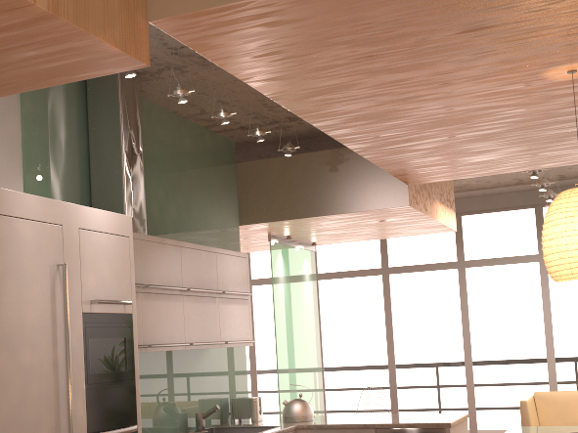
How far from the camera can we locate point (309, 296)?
9.47 metres

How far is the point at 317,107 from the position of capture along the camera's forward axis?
15.4 feet

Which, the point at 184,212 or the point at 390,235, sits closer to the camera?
the point at 184,212

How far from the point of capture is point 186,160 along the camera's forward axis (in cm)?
697

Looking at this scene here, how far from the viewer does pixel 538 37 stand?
12.6 ft

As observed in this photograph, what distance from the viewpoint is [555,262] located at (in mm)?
4170

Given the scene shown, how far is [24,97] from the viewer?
5.09 metres

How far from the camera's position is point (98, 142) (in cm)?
558

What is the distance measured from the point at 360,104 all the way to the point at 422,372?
24.3ft

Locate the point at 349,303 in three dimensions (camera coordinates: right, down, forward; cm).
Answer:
(84, 121, 1193)

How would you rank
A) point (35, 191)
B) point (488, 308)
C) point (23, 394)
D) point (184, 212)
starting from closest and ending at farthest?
point (23, 394) → point (35, 191) → point (184, 212) → point (488, 308)

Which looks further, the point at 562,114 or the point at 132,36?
the point at 562,114

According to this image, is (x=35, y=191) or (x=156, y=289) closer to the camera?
(x=35, y=191)

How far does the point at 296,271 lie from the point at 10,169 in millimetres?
4676

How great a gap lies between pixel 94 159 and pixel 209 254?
3.90 ft

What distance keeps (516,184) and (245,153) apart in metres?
4.31

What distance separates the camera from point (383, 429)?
6.40 metres

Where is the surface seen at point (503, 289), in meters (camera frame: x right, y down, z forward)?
(2.75, 0.95, 11.22)

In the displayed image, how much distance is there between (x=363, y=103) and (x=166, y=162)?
7.81 ft

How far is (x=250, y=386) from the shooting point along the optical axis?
12.3 metres

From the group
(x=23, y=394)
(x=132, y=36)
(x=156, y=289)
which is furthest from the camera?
(x=156, y=289)

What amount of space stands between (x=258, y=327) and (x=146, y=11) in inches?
368

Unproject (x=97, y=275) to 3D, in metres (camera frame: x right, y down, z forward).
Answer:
(-0.97, 0.30, 4.33)
